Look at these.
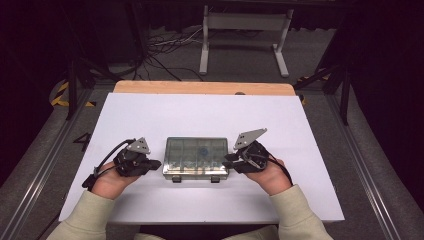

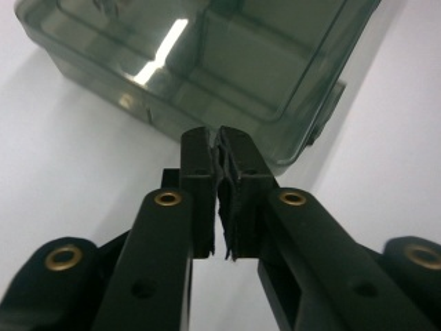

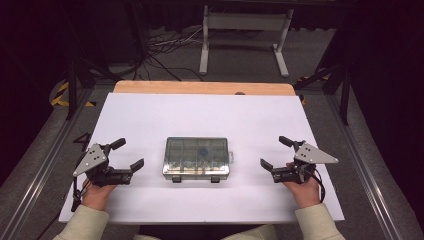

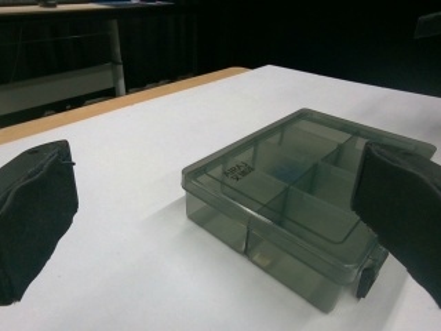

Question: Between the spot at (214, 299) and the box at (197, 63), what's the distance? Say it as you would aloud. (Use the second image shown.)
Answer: twelve centimetres

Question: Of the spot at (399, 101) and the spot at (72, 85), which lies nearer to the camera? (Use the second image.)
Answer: the spot at (72, 85)

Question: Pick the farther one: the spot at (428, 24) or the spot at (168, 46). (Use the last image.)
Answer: the spot at (168, 46)

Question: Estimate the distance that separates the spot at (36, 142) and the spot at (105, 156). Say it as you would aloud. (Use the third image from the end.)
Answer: four centimetres

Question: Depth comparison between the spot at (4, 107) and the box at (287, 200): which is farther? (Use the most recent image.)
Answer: the spot at (4, 107)

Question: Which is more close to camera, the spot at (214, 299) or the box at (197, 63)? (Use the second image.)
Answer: the spot at (214, 299)

